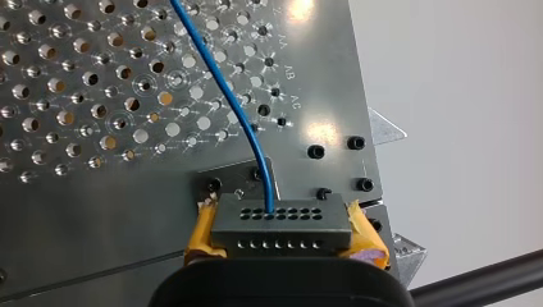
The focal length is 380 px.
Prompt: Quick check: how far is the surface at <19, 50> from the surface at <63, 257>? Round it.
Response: approximately 13 cm

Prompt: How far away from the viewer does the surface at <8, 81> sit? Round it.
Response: approximately 23 cm

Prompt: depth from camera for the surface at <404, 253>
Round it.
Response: approximately 30 cm

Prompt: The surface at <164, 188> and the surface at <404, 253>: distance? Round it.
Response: approximately 19 cm

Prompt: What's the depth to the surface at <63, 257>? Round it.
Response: approximately 24 cm

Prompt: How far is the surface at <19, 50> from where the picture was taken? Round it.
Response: approximately 23 cm

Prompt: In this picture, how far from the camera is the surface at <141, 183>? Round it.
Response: approximately 25 cm

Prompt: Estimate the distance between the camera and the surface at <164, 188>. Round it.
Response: approximately 25 cm

